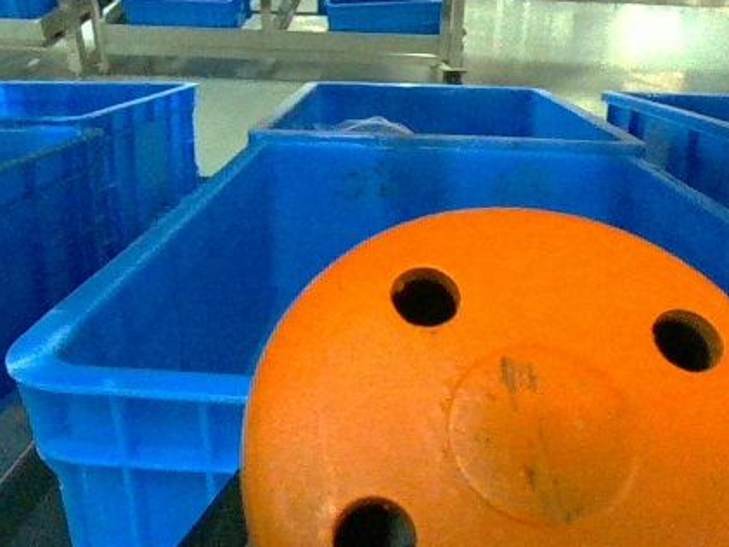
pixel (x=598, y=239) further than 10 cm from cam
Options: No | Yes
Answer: No
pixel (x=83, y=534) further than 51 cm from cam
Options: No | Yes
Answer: No
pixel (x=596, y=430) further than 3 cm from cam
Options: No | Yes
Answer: Yes
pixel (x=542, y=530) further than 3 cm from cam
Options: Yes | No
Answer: Yes
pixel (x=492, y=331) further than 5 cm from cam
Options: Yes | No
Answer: Yes
